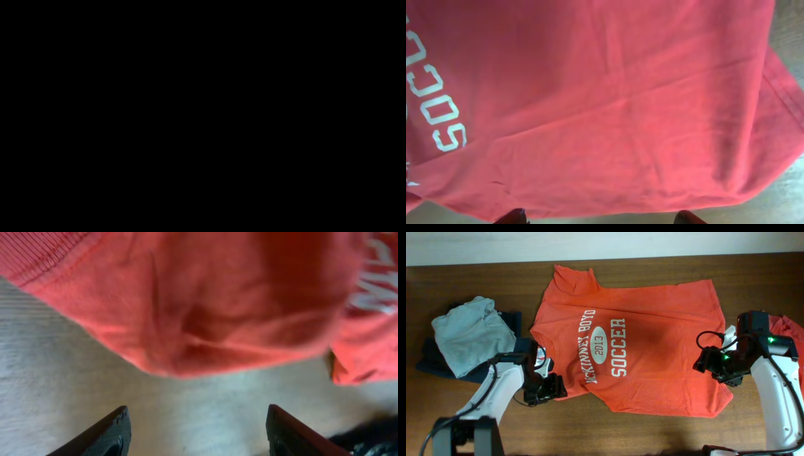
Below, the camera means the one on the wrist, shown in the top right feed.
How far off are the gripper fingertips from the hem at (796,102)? 18.8 centimeters.
